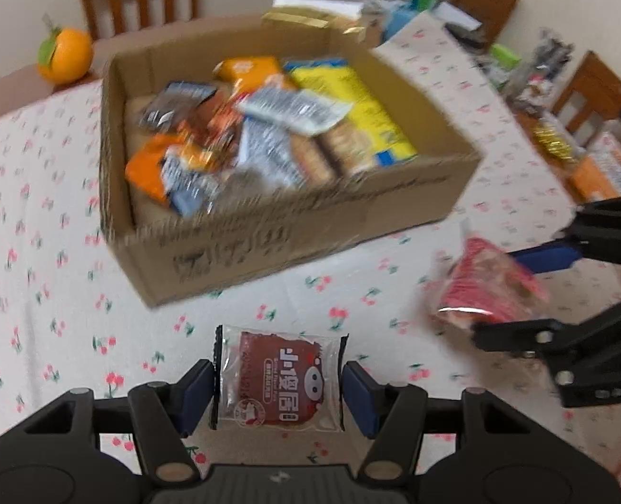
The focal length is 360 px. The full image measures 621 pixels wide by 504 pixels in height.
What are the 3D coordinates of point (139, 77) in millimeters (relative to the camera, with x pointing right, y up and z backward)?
(-169, 184, -302)

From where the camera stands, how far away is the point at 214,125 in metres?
0.269

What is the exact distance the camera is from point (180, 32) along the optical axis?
1.500 ft

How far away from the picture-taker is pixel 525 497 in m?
0.043

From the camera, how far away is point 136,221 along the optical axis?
230mm

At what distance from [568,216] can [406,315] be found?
0.944ft

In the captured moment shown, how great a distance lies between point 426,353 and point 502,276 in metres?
0.076

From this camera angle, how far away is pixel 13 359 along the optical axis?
0.170 meters

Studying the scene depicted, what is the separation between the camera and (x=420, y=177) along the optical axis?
21.6 cm

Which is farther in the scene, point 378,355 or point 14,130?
point 14,130

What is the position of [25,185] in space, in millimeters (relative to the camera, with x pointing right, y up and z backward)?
(-265, 71, -251)

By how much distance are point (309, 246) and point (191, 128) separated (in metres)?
0.126

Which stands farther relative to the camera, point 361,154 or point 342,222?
point 361,154

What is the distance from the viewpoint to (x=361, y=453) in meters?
0.184

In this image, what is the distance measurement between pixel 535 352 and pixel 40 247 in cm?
33.5

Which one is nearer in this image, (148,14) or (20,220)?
(20,220)

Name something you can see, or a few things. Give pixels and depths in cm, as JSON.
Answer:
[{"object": "brown snack packet", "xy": [281, 383], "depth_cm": 14.0}, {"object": "cardboard box", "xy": [311, 245], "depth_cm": 23.0}]

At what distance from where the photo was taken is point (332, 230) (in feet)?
0.742
